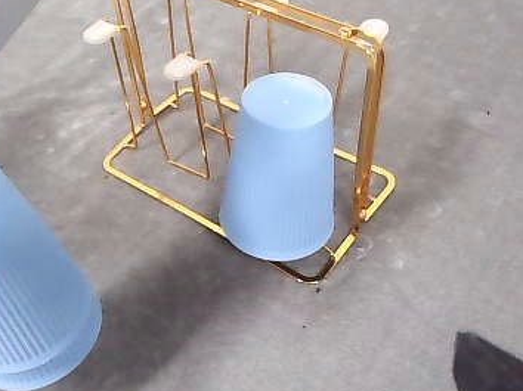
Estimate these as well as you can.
| forward gap from the fingertips along the tool axis to the blue cup at 11,294 (inches) | 7.8 |
| the blue cup at 11,294 L/R of the gripper | left |
